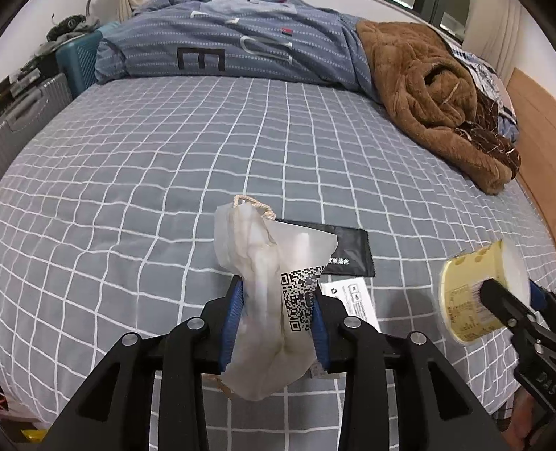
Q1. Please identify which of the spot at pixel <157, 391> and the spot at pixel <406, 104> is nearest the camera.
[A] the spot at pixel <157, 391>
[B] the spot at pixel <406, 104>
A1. A

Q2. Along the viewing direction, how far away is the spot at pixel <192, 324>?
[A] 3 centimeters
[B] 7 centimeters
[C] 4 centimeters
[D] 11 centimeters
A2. B

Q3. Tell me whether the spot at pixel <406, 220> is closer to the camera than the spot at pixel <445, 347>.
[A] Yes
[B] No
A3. B

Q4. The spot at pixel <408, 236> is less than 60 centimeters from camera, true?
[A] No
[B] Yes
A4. B

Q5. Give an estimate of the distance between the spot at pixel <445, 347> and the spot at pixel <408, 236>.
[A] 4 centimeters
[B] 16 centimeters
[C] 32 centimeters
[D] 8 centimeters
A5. B

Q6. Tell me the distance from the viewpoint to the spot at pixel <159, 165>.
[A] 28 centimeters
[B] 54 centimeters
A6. A

